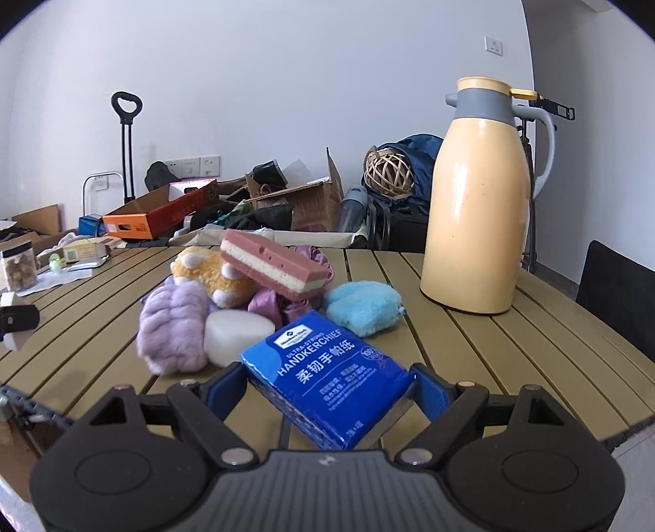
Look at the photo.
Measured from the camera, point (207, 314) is 0.245 m away.
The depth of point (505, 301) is 0.359 m.
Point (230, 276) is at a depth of 0.320 m.
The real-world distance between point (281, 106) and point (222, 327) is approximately 1.103 m.
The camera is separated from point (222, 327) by 0.230 m.
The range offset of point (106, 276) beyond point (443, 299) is 0.084 m.
